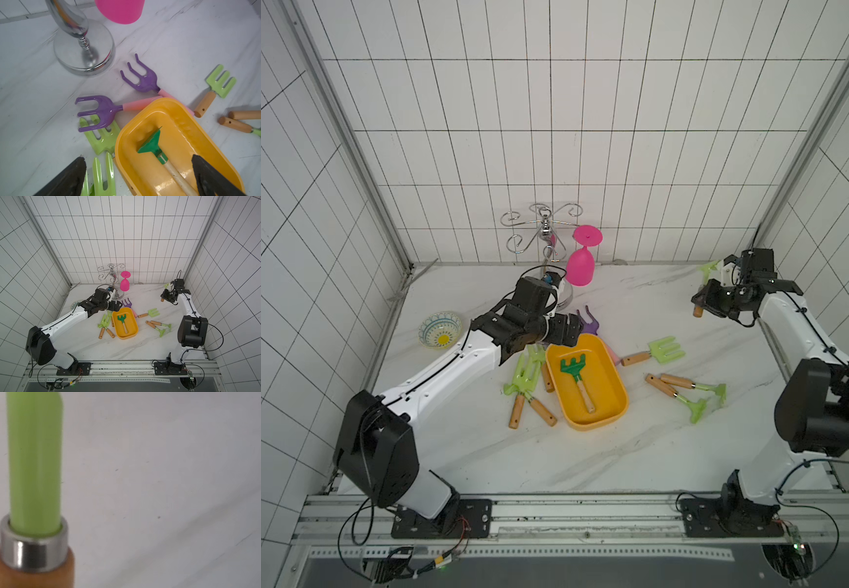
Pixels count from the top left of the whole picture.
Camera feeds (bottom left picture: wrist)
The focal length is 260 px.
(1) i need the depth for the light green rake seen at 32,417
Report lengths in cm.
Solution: 5.3 cm
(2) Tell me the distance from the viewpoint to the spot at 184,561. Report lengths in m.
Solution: 0.230 m
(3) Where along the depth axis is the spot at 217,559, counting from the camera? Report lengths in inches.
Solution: 9.1 in
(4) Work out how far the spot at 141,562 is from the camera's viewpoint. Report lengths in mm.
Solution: 229 mm
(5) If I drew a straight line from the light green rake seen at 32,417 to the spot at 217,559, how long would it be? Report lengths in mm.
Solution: 203 mm
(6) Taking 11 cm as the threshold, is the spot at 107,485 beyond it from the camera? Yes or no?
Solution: yes
